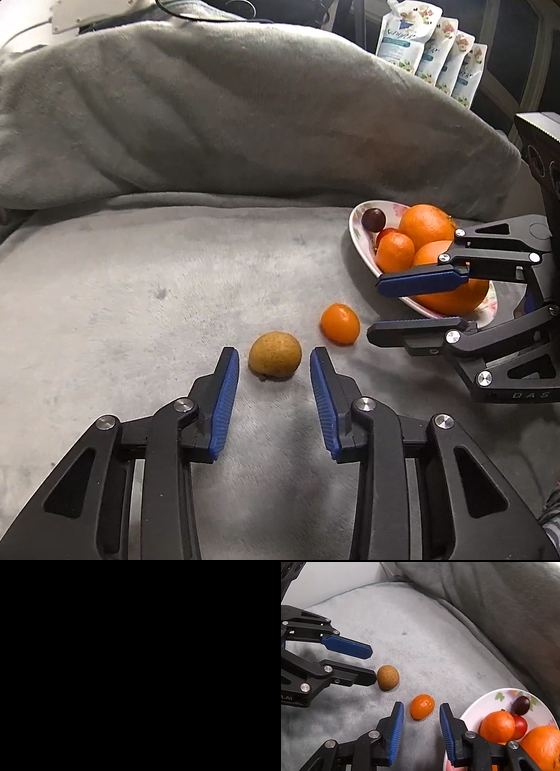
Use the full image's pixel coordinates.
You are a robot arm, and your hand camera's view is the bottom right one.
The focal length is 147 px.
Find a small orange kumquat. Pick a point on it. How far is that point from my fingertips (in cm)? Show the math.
Where the fingertips would meet: at (421, 709), depth ≈ 12.9 cm
Small orange kumquat: at (421, 706), depth ≈ 14.5 cm
Ahead = object depth − fingertip depth = 14.5 − 12.9 = 1.6 cm
Right of the fingertips ≈ 0.1 cm
Down from the fingertips ≈ 0.1 cm
Distance = √(ahead² + right² + down²) = √(1.6² + 0.1² + 0.1²) = 1.6 cm
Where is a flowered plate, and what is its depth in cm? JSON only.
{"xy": [535, 699], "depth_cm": 14.7}
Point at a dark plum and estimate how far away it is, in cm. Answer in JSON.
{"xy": [521, 705], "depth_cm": 13.4}
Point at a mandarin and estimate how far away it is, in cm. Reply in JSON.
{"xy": [497, 727], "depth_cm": 11.2}
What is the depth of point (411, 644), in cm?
21.7
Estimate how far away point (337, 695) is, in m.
0.155
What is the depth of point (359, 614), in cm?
25.0
